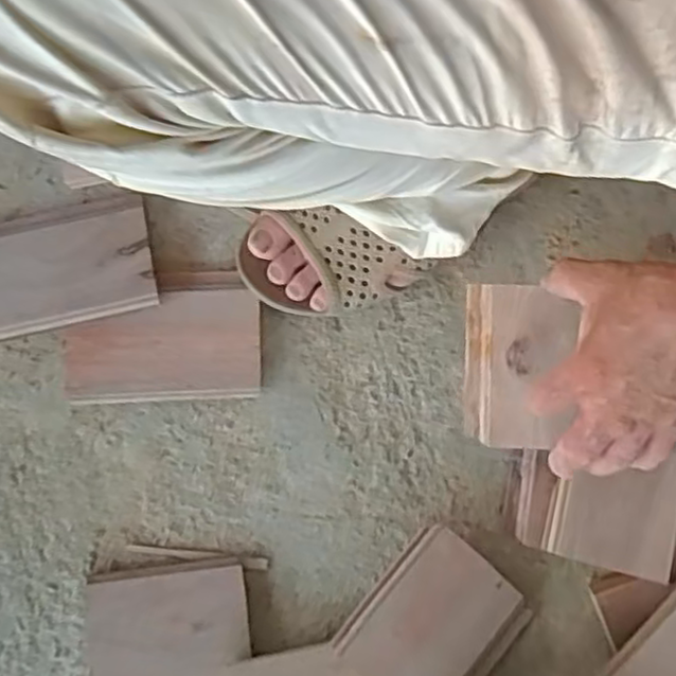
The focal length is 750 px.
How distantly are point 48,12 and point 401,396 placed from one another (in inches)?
17.10

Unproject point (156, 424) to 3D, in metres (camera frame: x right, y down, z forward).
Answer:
(-0.142, 0.065, 0.593)

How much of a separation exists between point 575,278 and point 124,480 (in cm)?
36.4

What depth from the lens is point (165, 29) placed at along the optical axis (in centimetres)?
21.9

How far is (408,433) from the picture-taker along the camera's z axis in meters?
0.595

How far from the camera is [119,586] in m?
0.574

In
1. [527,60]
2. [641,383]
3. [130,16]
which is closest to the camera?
[130,16]

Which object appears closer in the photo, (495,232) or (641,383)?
(641,383)

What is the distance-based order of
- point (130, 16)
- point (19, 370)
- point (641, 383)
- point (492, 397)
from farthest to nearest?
1. point (19, 370)
2. point (492, 397)
3. point (641, 383)
4. point (130, 16)

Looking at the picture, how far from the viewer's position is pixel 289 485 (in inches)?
23.16

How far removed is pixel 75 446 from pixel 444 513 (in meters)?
0.286

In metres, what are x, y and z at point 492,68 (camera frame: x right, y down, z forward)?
(0.057, -0.101, 0.274)

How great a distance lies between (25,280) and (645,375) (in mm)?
448

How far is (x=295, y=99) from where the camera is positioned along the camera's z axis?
253mm

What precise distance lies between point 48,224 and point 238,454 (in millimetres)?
241

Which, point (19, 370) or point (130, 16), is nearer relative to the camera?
point (130, 16)

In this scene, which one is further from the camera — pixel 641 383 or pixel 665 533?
pixel 665 533

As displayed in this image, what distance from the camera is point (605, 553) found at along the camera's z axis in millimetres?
560

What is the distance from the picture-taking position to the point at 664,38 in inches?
11.67

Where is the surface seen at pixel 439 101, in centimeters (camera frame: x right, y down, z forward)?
(3.8, -9.0, 27.8)

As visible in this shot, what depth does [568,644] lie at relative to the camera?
22.54 inches

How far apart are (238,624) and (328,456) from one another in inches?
5.30

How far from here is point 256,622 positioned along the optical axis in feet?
1.878
